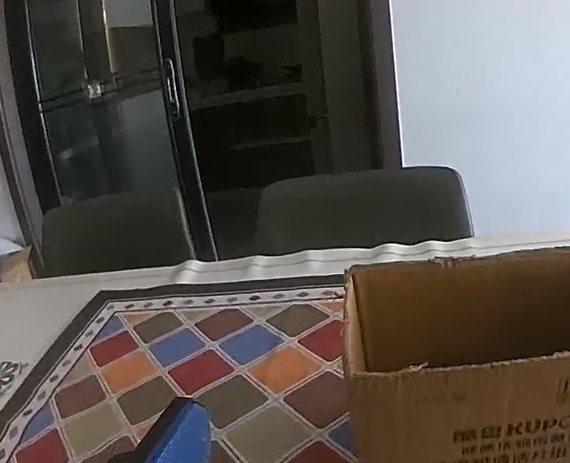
I'm wondering how far the spot at 38,162 is from the spot at 142,169. (Unit: m) Tell me briefly.
It comes to 0.5 m.

Estimate the camera's range to the spot at 38,162. (Unit: m) Tell me briefly.
Looks like 1.9 m.

What distance is the spot at 142,169 from the camera at (m)? Tell me briefly.
Close to 1.8 m.

which is deeper the spot at 106,180 or the spot at 384,454
Tell me briefly.
I'd go with the spot at 106,180.

